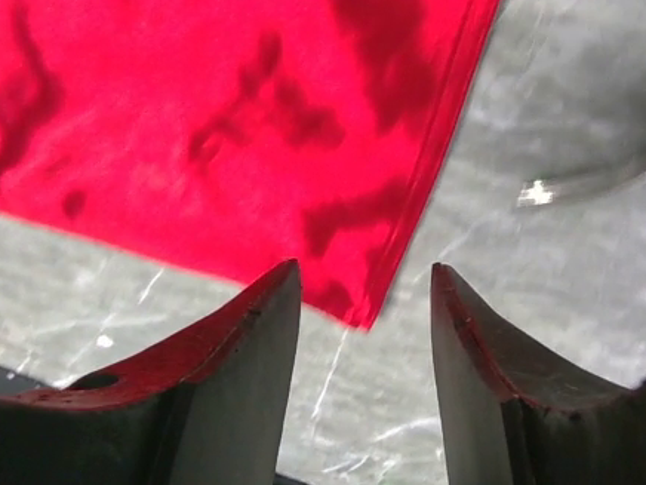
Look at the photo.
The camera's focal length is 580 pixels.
### At what distance from the camera does the surface at (x=418, y=451) appear?
A) 1175 mm
B) 484 mm
C) 310 mm
D) 754 mm
C) 310 mm

### Range to the surface at (x=383, y=153)?
A) 94 mm
B) 376 mm
C) 751 mm
D) 188 mm
D) 188 mm

### Tell me how far into the scene the surface at (x=230, y=177) sits, measured from the camera.
A) 215 mm
B) 324 mm
A) 215 mm

### What depth does the camera see the surface at (x=474, y=347) at?
A) 51 mm
B) 28 mm
C) 160 mm
D) 90 mm
D) 90 mm

### What is the depth value of the surface at (x=307, y=12)?
A) 163 mm
B) 302 mm
C) 88 mm
A) 163 mm

### From where this photo was taken, how far away is the surface at (x=304, y=42)?
A) 170 mm
B) 119 mm
C) 84 mm
D) 59 mm
A) 170 mm

